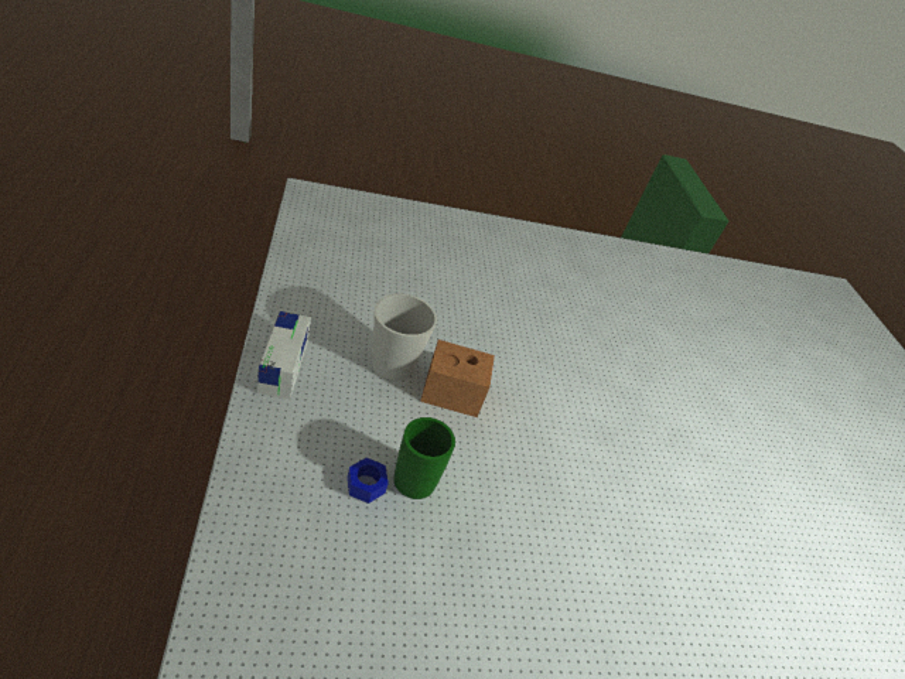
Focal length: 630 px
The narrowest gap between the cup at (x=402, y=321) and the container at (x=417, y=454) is 4 inches.
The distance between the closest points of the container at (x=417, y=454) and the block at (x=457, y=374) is 3 inches.
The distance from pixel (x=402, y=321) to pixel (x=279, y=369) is 7 inches.
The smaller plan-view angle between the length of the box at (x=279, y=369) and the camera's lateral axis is 88°.
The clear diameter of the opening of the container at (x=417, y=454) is 2 inches.
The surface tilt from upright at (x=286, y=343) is 90°.
